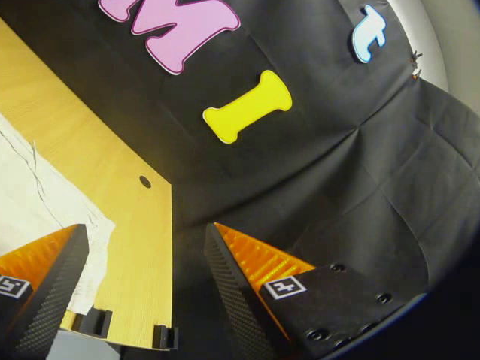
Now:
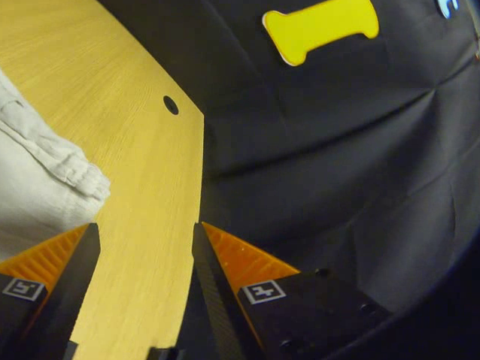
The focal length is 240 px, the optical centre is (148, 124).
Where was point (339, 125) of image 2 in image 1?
[276, 176]
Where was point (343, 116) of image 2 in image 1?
[277, 169]
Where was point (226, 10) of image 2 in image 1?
[177, 112]
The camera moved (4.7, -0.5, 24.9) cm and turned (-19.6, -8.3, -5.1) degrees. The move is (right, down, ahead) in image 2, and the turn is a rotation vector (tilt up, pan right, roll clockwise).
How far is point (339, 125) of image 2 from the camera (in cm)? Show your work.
In image 1: (276, 176)
Lens distortion: too large to triangulate
Estimated depth: about 55.5 cm
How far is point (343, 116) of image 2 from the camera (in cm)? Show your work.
In image 1: (277, 169)
Lens distortion: too large to triangulate
Estimated depth: about 53.0 cm
